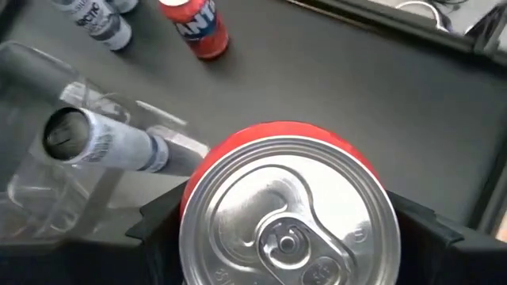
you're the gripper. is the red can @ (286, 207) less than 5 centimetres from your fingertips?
Yep
